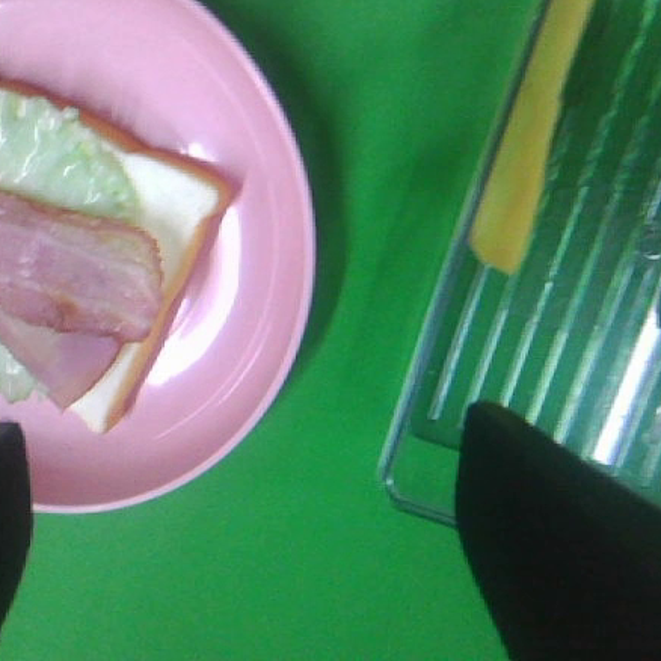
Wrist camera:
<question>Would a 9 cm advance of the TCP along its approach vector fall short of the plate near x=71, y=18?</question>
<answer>Yes.</answer>
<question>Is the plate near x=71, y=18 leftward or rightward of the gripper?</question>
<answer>Left.</answer>
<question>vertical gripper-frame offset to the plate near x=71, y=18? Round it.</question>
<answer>Up: 6 cm.</answer>
